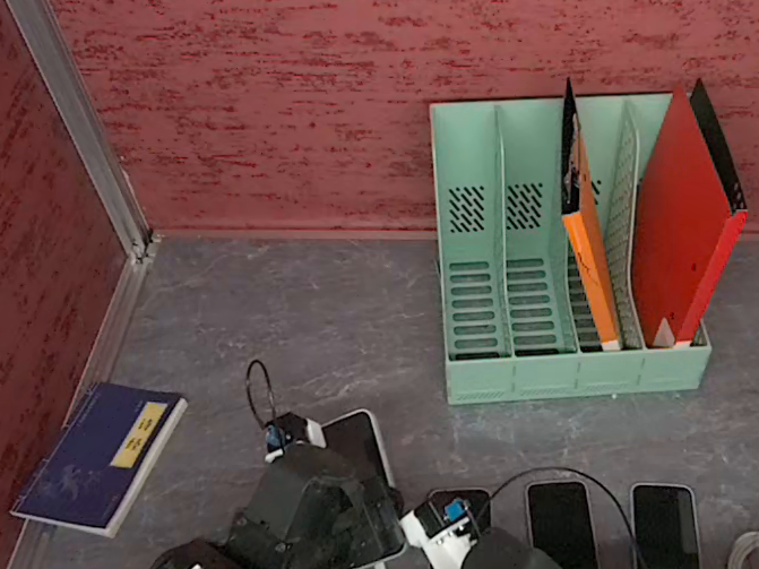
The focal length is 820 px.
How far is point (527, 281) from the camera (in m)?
1.180
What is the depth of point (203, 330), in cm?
112.2
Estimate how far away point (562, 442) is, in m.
1.012
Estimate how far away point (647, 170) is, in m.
1.084
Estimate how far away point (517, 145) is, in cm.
104.3
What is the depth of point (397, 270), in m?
1.192
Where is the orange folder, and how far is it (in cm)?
(578, 210), 82.9 cm
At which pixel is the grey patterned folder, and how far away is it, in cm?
(627, 149), 104.9 cm
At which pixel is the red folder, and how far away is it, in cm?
(683, 263), 92.5 cm
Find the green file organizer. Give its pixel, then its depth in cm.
(519, 325), 112.8 cm
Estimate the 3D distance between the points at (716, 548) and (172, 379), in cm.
71.1
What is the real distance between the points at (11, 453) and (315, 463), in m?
0.553
